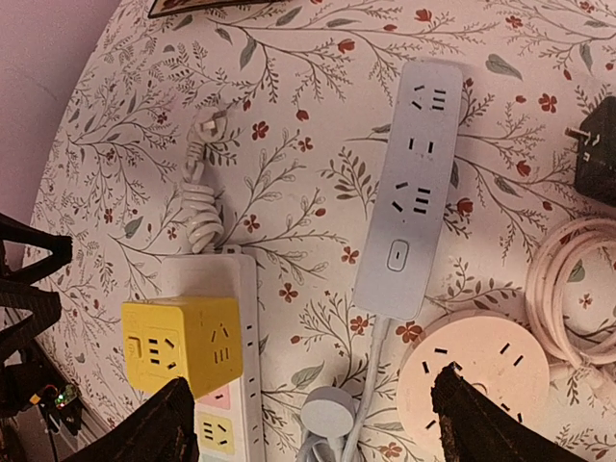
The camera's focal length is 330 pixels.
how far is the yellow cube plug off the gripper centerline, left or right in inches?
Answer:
left by 2.7
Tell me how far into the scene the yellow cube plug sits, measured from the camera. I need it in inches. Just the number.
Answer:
6.7
